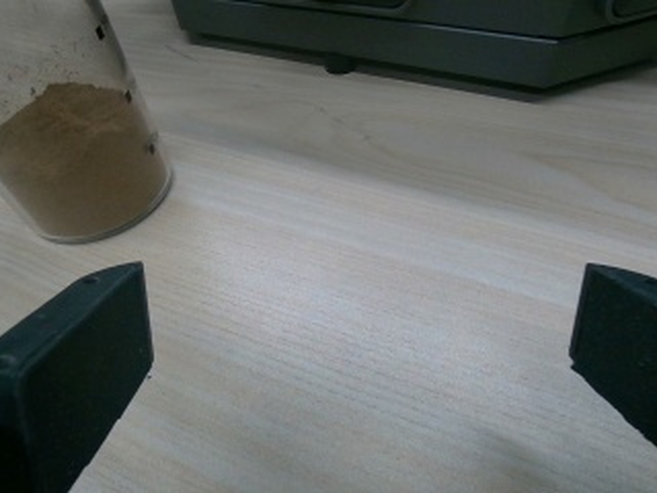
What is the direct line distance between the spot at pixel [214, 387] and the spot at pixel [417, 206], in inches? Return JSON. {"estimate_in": 4.9}
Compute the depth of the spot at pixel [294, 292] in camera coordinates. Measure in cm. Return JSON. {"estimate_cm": 18.8}
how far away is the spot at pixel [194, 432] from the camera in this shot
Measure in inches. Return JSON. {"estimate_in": 5.9}
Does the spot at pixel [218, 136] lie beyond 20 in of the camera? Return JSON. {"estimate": false}
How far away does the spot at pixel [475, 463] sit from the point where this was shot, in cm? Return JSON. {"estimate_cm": 13.8}
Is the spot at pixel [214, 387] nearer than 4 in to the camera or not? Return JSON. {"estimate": false}
